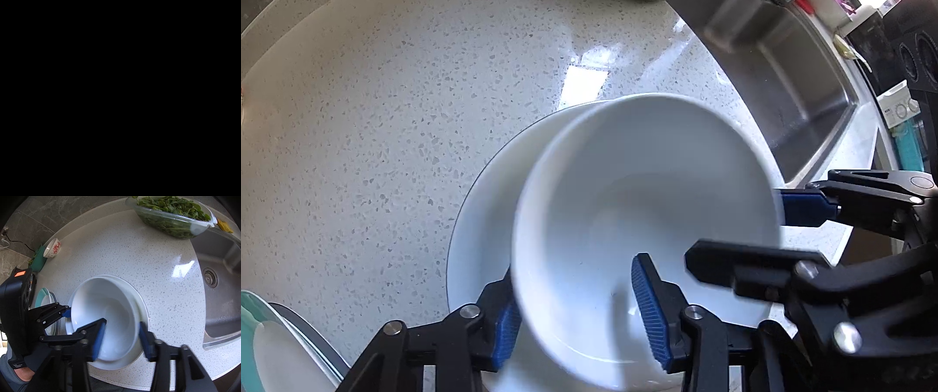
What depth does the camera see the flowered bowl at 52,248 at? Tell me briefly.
Approximately 10.5 inches.
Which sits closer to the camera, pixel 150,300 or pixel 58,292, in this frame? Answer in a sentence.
Pixel 150,300 is in front.
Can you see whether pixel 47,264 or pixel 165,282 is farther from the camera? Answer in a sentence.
Pixel 47,264, it's more distant.
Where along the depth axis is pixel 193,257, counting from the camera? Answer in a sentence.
It's about 5.3 inches away.
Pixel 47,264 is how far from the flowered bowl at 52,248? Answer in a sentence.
The distance is about 4.7 inches.
